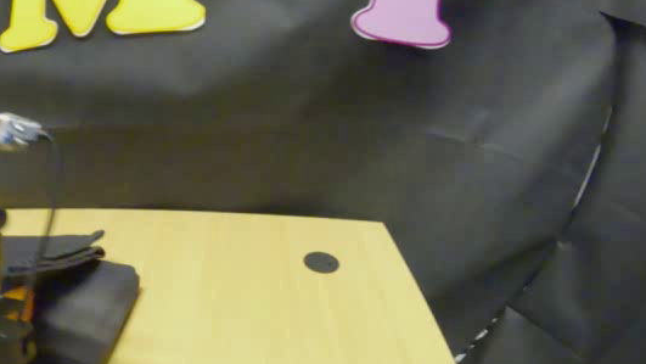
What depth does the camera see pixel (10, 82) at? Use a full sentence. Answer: The camera depth at pixel (10, 82) is 51.2 cm.
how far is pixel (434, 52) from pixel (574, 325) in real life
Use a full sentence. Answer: The estimated distance from pixel (434, 52) to pixel (574, 325) is 65.3 cm.
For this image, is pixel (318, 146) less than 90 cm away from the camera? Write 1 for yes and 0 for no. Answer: 1
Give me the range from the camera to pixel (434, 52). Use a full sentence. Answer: The estimated depth of pixel (434, 52) from the camera is 59.2 cm.
